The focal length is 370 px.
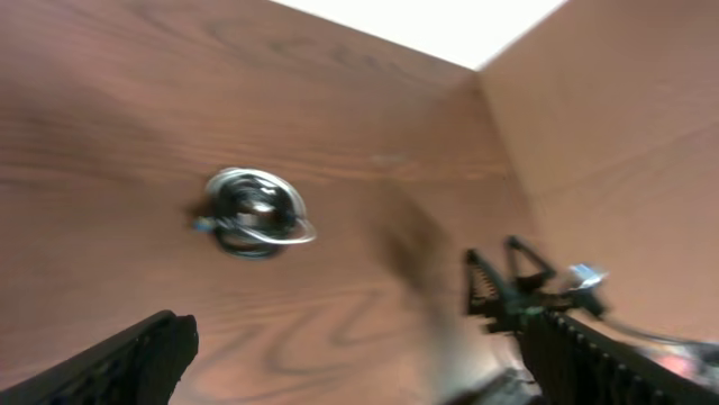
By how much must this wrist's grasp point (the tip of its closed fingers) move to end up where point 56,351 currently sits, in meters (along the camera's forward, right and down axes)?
(0.214, -0.261, 0.093)

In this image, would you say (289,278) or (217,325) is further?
(289,278)

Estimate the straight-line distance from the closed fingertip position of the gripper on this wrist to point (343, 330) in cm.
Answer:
42.1

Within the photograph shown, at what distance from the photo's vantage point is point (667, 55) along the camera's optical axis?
76.4cm

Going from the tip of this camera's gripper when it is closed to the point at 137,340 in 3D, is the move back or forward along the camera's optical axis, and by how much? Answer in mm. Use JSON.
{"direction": "back", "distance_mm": 18}

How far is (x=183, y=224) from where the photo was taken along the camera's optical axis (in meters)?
0.413

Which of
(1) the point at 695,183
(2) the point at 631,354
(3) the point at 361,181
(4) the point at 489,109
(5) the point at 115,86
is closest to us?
(2) the point at 631,354

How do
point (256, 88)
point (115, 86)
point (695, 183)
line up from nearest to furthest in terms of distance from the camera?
point (115, 86) < point (256, 88) < point (695, 183)

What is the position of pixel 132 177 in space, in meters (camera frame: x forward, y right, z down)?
(0.396, -0.252, -0.028)

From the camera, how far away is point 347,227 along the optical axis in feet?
1.844

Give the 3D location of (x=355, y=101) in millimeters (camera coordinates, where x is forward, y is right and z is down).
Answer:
(685, -13, -190)

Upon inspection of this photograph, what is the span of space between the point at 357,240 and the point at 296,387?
0.733 feet

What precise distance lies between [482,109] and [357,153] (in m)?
0.548

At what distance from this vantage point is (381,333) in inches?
20.81

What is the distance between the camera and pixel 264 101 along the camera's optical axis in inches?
21.63

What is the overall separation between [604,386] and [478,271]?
0.385m

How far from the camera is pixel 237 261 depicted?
0.437 m

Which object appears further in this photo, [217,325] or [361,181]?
[361,181]

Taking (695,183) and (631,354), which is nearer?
(631,354)

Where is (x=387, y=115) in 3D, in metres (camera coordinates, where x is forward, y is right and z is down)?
(0.731, 0.049, -0.175)

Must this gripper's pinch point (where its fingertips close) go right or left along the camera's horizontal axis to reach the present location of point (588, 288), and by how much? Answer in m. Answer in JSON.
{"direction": "right", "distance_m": 0.235}

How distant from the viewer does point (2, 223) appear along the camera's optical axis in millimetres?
318

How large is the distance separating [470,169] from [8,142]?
783 mm

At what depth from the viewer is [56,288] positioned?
1.062 feet

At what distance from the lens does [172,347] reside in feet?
0.298

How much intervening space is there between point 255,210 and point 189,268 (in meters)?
0.098

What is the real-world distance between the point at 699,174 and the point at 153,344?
0.991 meters
